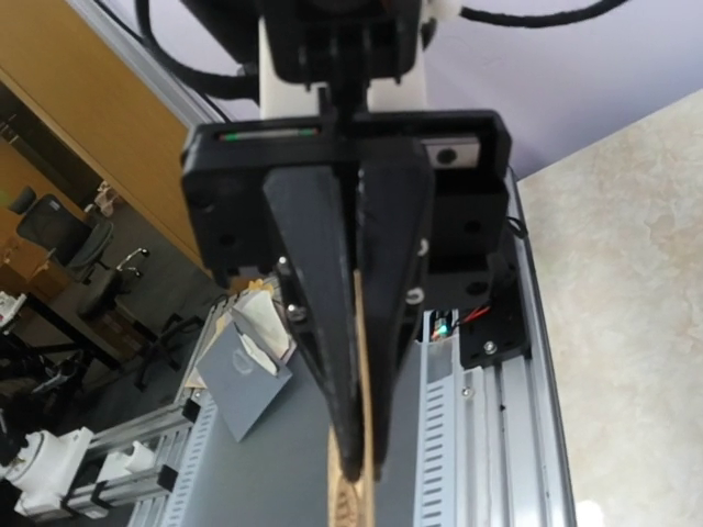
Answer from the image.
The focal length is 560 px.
Report the depth value at the spot at pixel x=353, y=323. Tell me briefly. About 0.133 m.
How far is the spot at pixel x=438, y=362 from where the picture was taken? Tell me briefly. Maybe 0.555 m.
How much is the distance from the spot at pixel x=56, y=414 to the spot at pixel x=353, y=323? Tell me briefly. Roughly 3.632 m in a straight line.
I want to know how far the spot at pixel x=472, y=62 is from the camera. Tell me briefly. The spot at pixel x=472, y=62 sits about 0.640 m away.
How far does the camera sit from the spot at pixel x=344, y=508? Tell me briefly. 0.135 m or so.
How much farther off is the spot at pixel x=56, y=414 than the spot at pixel x=323, y=215? Tell me briefly. Around 3.017 m, I think.
For this image, determine the depth of the spot at pixel x=520, y=280. Tell me briefly. Depth: 0.552 m.
